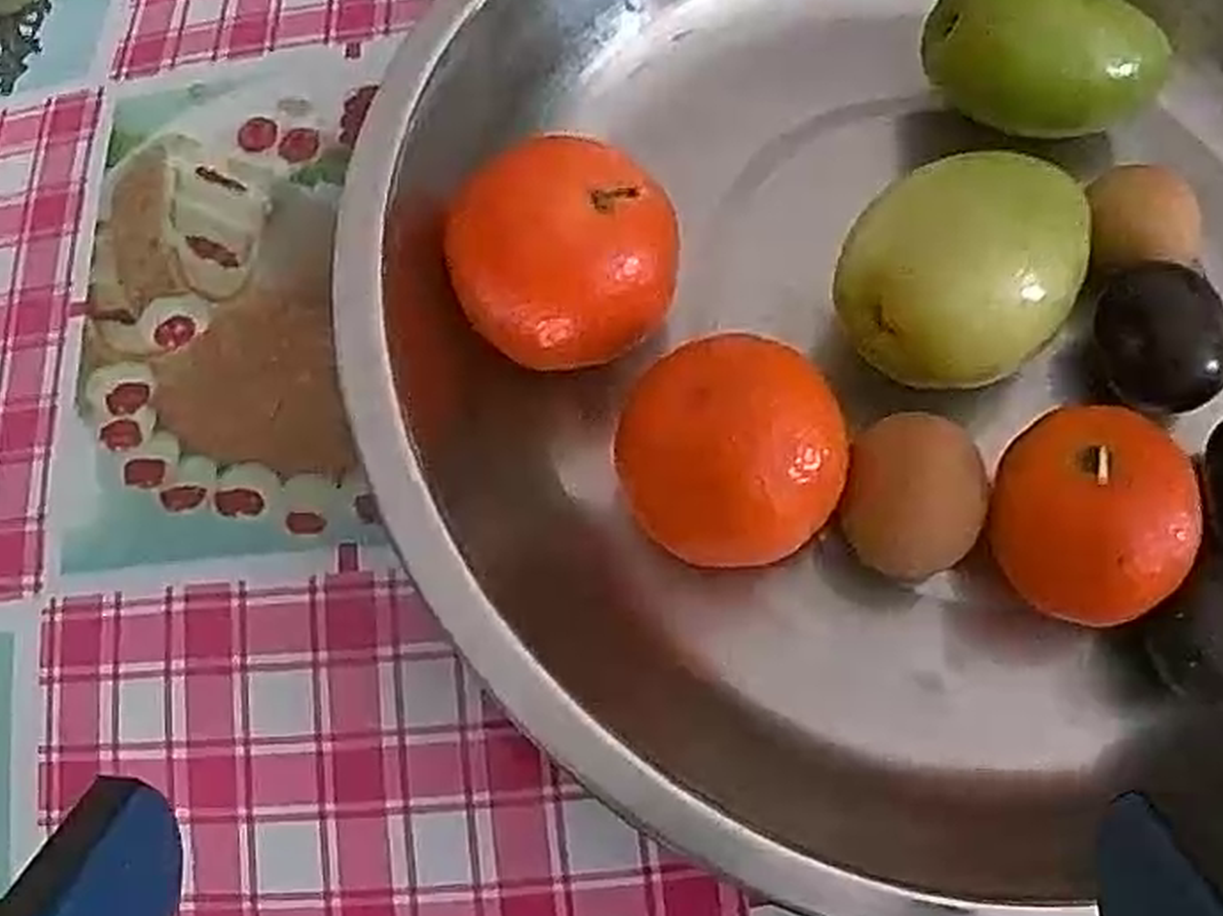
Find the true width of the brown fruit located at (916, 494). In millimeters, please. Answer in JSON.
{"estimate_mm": 23}
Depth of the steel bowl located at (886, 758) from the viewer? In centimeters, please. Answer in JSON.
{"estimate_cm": 16.7}
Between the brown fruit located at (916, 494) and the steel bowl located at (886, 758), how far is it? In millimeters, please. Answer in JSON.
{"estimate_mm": 43}
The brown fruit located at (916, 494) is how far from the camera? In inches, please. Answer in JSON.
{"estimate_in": 6.5}
